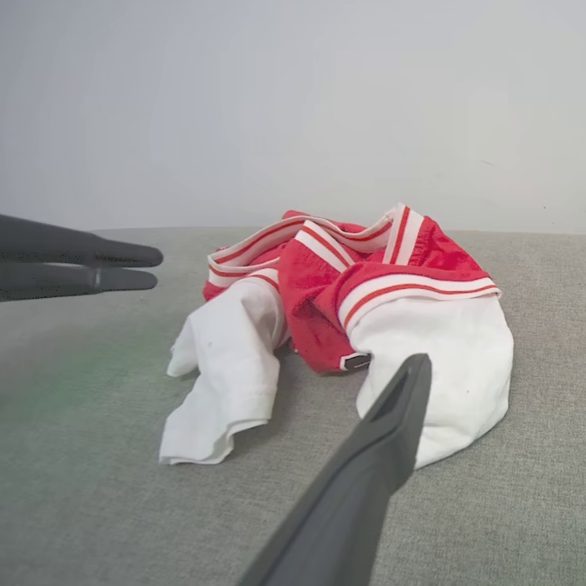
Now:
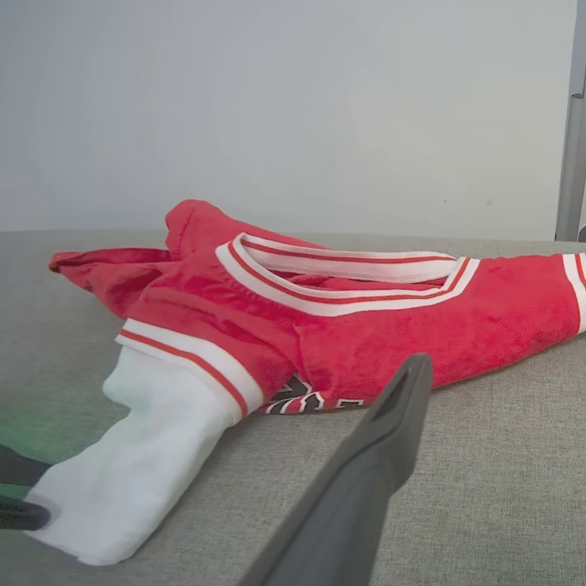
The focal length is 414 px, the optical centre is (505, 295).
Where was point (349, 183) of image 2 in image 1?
[453, 190]
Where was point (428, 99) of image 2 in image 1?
[536, 108]
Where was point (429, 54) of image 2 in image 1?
[541, 65]
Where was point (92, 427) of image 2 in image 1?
hidden
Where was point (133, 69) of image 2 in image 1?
[272, 85]
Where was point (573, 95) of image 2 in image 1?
out of view
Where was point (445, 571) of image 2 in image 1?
out of view
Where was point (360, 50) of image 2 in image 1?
[476, 64]
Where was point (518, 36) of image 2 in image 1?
out of view
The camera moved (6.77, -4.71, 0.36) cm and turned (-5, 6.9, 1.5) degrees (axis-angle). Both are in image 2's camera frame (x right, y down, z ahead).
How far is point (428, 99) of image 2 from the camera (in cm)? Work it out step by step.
Same point in image 1: (536, 108)
Lens distortion: small
Without the rotation = (536, 108) rotated by (5, -6.9, -1.5) degrees = (481, 63)
Parallax in x = 481 − 428 = 53 px
Pixels from centre = 481 − 505 = -24 px
Depth = (focal length × move right − pixels from centre × move ahead) ÷ parallax = (414 × 6.77 − (-24) × 0.36) ÷ 53 = (2802.78 − (-8.64)) ÷ 53 = 2811.42 ÷ 53 = 53.0 cm
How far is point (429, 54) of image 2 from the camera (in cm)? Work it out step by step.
Same point in image 1: (541, 65)
Lens distortion: small
Without the rotation = (541, 65) rotated by (5, -6.9, -1.5) degrees = (485, 16)
Parallax in x = 485 − 429 = 56 px
Pixels from centre = 485 − 505 = -20 px
Depth = (focal length × move right − pixels from centre × move ahead) ÷ parallax = (414 × 6.77 − (-20) × 0.36) ÷ 56 = (2802.78 − (-7.2)) ÷ 56 = 2809.98 ÷ 56 = 50.2 cm
